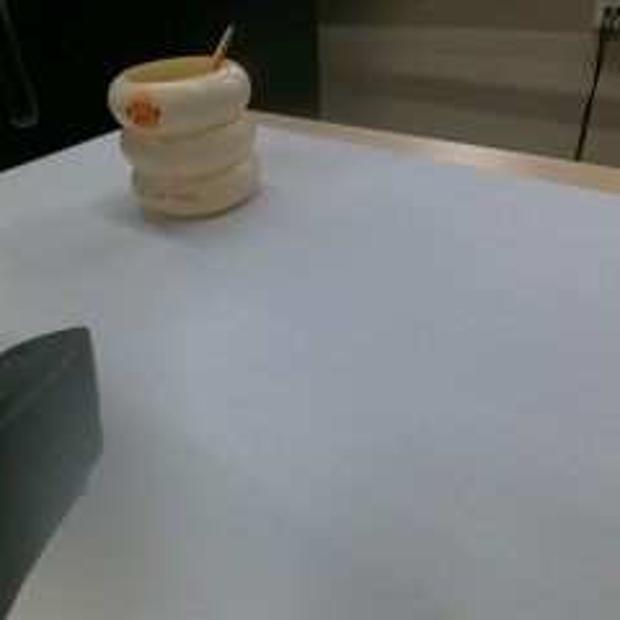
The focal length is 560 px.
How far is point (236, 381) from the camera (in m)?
0.273
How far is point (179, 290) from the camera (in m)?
0.345
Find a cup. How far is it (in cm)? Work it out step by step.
Pixel: (176, 104)
Opposite edges: (119, 145), (255, 128)
Span in pixels = sqrt((255 - 119)^2 + (145 - 128)^2) = 137 px
Real span: about 10.0 cm
Depth = focal length * real span / span in pixels = 560 * 10.0 / 137 = 40.9 cm
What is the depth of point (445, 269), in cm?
33.7
